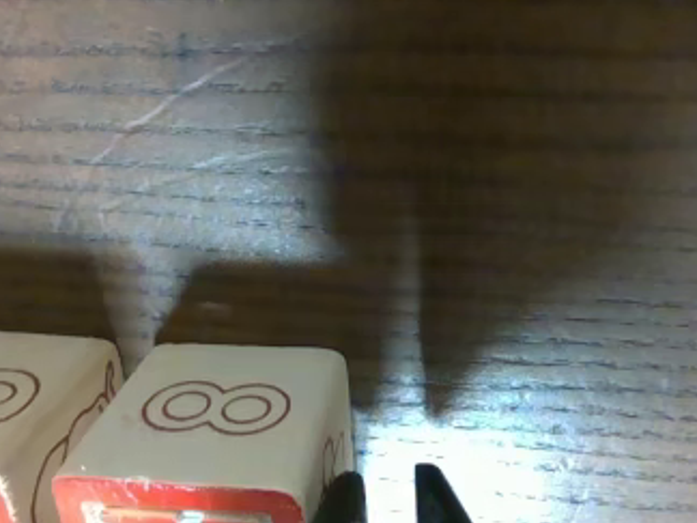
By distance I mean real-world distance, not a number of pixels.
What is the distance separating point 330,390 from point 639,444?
4.7cm

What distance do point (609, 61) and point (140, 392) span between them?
2.87 inches

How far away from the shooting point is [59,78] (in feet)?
0.304

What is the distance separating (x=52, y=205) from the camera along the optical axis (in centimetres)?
10.0

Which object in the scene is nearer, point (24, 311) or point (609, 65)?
point (609, 65)

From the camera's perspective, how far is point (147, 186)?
0.097m

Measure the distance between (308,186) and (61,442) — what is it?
4.7 cm

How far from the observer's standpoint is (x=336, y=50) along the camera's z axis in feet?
0.281

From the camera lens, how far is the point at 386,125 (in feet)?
0.290

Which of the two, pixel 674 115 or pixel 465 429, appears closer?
pixel 674 115

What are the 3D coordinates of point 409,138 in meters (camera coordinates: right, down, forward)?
(0.008, -0.015, 0.088)

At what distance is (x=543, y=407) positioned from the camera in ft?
0.332

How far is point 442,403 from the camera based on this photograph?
0.104 meters

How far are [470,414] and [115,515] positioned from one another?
51mm

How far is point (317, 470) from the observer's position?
87 millimetres

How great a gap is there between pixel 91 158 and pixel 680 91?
0.249 feet

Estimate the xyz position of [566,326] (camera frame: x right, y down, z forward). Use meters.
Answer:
(0.030, 0.009, 0.095)

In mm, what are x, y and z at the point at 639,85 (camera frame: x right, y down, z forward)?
(34, -21, 81)

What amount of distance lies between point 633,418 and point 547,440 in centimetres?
1.3

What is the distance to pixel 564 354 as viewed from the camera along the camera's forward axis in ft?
0.318
